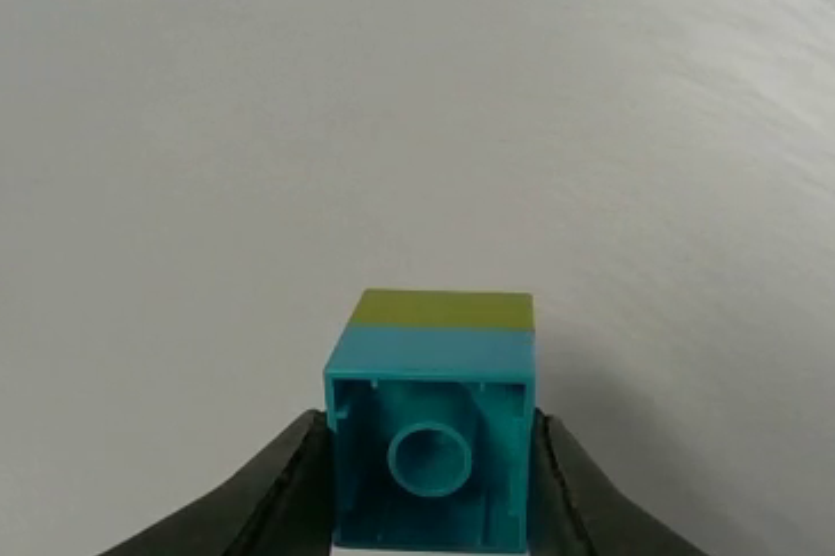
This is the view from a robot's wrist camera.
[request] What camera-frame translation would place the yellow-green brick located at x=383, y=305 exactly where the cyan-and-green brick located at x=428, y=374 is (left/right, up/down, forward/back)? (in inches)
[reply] right by 0.4in, down by 0.4in and back by 1.0in
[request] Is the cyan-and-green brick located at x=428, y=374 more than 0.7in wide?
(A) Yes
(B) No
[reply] A
